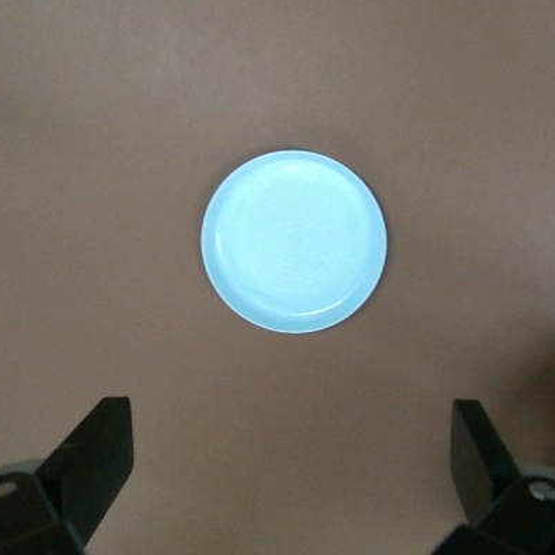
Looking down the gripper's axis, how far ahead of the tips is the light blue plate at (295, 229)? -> About 0.395 meters, forward only.
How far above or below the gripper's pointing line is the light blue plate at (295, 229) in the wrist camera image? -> The light blue plate at (295, 229) is 0.023 meters up.
